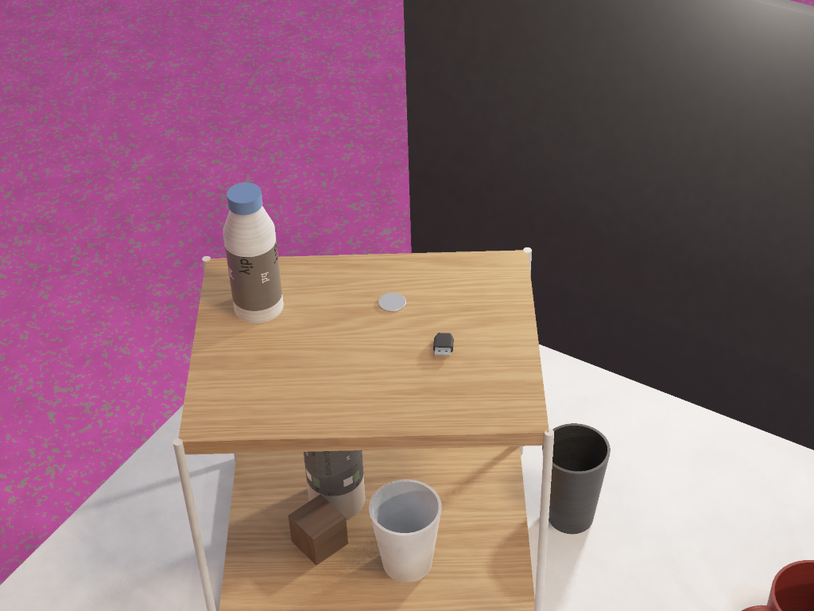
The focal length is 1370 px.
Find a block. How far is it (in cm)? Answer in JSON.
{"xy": [318, 529], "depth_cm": 138.2}
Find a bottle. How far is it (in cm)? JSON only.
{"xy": [252, 256], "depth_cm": 121.6}
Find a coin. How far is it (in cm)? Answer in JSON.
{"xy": [392, 302], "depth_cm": 128.1}
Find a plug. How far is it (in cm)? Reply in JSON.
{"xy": [443, 344], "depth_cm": 122.7}
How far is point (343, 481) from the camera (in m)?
1.405
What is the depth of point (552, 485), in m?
1.399
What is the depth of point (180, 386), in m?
2.574
